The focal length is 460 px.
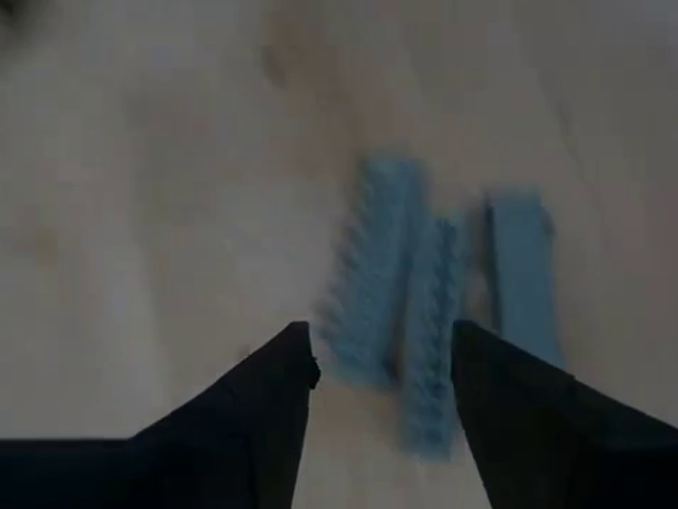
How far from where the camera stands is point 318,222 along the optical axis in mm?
180

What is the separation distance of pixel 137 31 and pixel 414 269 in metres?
0.169

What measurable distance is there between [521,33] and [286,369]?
6.55 inches

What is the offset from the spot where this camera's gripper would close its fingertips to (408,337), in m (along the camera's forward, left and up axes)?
(0.050, -0.015, -0.009)

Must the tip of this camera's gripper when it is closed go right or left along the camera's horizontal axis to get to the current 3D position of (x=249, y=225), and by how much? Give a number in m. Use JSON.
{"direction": "left", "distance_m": 0.045}

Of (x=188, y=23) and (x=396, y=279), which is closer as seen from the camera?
(x=396, y=279)

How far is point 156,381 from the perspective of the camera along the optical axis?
0.179 meters

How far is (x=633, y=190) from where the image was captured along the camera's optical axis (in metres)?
0.163

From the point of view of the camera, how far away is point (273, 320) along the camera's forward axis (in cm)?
17.6

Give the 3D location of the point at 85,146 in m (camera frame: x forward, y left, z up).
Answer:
(0.204, 0.114, 0.049)

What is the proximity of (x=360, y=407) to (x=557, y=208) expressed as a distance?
100 mm

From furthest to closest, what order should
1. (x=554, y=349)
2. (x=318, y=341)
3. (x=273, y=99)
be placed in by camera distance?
1. (x=273, y=99)
2. (x=318, y=341)
3. (x=554, y=349)

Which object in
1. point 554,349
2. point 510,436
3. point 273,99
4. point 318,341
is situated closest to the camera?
point 510,436

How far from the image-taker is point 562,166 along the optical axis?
16.8cm

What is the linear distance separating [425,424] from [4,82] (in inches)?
9.65

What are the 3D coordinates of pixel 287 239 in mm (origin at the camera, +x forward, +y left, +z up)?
(181, 20, 6)

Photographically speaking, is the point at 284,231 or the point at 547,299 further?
the point at 284,231

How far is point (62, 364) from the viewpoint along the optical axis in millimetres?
187

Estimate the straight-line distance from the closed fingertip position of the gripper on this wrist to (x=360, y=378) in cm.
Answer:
5.6

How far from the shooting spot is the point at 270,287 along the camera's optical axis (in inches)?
7.02

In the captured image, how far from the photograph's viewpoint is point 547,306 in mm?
153

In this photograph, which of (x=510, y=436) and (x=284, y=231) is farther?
(x=284, y=231)

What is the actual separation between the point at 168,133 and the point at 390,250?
11.1cm

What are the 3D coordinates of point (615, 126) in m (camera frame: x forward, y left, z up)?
(0.168, -0.100, 0.046)

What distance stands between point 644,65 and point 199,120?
0.175 metres

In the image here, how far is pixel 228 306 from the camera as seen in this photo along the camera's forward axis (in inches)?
7.08

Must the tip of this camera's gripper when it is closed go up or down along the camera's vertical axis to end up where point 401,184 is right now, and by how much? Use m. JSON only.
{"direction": "up", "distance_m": 0.045}
